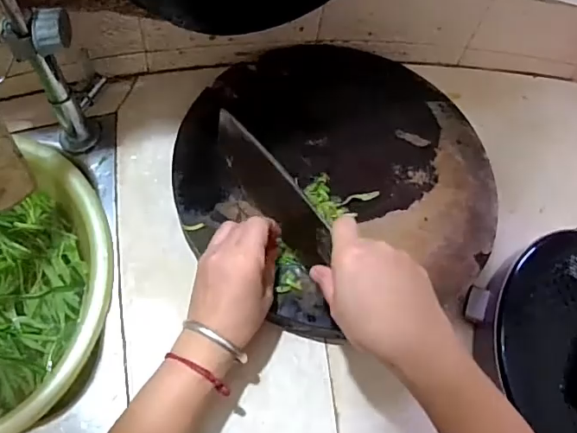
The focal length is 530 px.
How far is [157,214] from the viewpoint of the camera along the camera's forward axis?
53.0 cm

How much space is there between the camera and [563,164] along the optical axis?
64.3 cm

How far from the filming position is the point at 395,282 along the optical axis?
355mm

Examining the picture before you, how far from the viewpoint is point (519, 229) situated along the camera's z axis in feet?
1.90

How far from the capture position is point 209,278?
420 millimetres

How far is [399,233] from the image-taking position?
518 mm

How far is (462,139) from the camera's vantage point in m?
0.58

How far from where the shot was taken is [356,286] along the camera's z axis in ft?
1.16

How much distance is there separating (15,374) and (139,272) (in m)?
0.18

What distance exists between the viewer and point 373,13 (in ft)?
1.99

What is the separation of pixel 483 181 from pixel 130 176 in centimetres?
38.3

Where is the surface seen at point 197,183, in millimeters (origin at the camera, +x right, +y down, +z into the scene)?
(-89, -34, 524)

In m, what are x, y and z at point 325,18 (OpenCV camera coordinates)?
(0.048, -0.238, 0.601)

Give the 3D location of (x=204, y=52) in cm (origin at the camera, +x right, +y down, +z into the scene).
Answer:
(-9.4, -20.0, 61.2)
